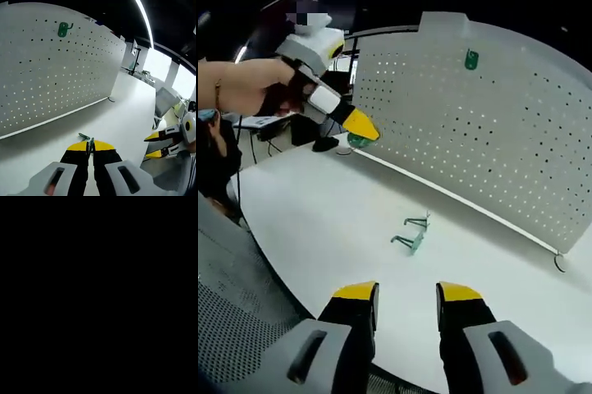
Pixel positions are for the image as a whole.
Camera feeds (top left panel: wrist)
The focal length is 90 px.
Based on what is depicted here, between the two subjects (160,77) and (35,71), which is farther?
(160,77)

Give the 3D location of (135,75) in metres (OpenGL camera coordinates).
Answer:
(1.455, 0.856, -3.052)

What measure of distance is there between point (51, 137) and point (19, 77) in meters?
0.211

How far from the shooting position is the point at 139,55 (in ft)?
14.961

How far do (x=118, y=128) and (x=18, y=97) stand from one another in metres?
0.394

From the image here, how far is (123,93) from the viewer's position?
74.1 cm

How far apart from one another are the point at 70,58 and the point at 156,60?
581.5 centimetres

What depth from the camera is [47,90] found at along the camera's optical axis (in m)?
0.224

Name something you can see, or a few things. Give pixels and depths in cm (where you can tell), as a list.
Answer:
- white pegboard mounting plate [31,81]: 17.0 cm
- white table [121,110]: 49.5 cm
- thin green hook [91,144]

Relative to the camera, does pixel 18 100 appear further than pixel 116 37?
No

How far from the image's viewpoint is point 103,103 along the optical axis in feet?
1.651

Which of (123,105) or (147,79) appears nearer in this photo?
(123,105)

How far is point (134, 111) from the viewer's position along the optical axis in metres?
0.527

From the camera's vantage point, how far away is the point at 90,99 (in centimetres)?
42.7

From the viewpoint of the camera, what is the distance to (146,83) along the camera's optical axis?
292.0 cm

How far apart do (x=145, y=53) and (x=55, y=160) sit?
6.037 metres

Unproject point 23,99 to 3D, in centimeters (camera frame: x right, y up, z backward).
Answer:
(-19.9, -0.1, -16.9)

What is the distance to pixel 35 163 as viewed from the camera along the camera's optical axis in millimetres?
137
